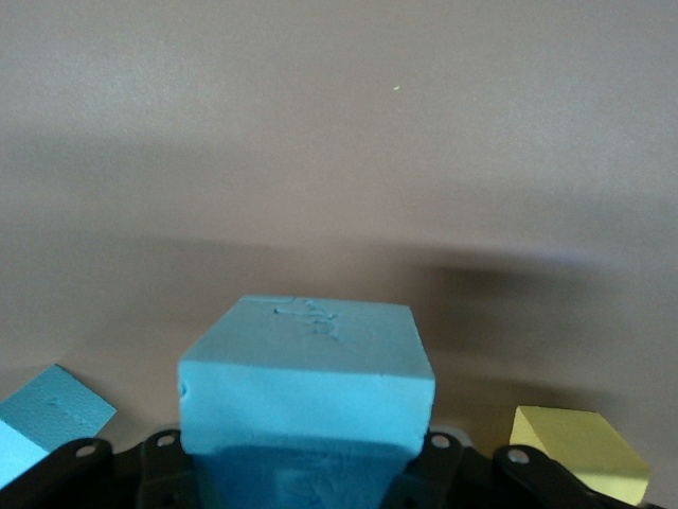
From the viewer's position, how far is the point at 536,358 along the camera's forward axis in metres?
0.299

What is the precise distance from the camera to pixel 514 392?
0.308 metres

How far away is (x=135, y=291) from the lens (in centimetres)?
29.3

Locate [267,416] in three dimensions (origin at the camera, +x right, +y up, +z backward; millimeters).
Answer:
(-19, -39, -101)

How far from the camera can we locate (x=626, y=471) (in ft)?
0.795

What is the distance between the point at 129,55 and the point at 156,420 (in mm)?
263

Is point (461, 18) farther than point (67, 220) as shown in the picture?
No

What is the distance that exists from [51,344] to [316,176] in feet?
0.778

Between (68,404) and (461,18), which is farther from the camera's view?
(68,404)

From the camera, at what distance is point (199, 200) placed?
273 mm

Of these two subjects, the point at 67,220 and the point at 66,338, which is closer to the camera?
the point at 67,220

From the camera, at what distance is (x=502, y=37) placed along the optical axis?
24.2 centimetres

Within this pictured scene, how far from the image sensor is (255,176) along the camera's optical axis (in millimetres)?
268

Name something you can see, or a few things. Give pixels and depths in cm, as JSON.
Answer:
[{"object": "light blue block", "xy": [308, 391], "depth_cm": 9.9}]

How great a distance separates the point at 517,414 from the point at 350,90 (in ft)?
0.858

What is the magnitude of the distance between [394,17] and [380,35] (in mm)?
12

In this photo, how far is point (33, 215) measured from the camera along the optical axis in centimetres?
27.9

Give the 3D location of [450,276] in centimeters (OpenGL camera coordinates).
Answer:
(7.5, -1.2, -28.3)
